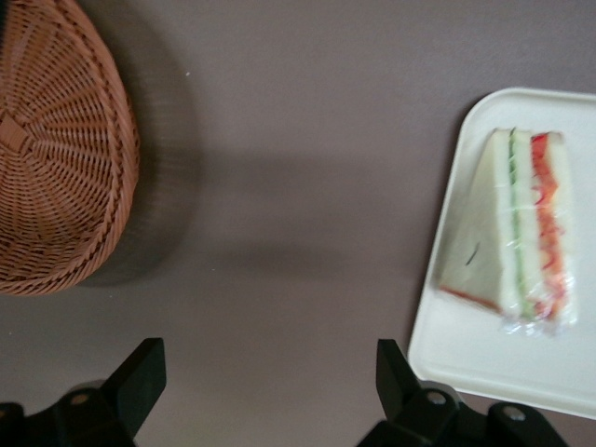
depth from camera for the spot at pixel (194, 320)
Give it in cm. approximately 38.0 centimetres
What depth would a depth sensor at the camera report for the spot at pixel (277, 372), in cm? approximately 38.2 centimetres
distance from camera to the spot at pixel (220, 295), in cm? approximately 36.5 centimetres
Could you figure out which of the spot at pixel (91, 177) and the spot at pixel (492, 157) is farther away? the spot at pixel (91, 177)
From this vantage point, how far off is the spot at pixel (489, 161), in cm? approximately 26.5 centimetres
